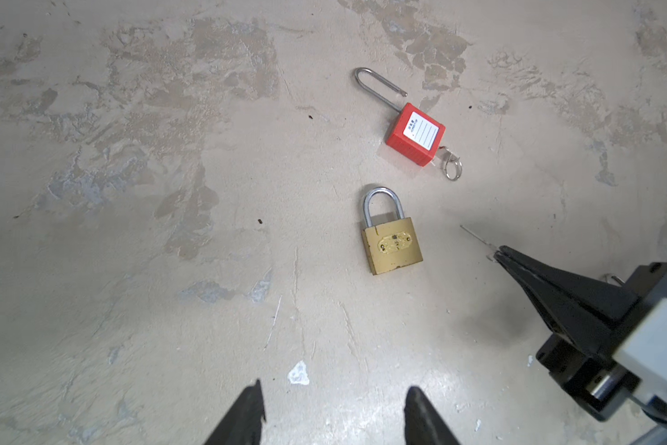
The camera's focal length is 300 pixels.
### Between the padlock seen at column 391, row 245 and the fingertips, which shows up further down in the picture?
In the picture, the fingertips appear further down.

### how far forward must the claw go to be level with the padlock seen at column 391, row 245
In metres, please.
It's 0.170 metres.

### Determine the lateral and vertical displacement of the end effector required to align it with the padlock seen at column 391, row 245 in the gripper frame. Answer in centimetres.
Move 5.2 centimetres to the right and 4.0 centimetres down.

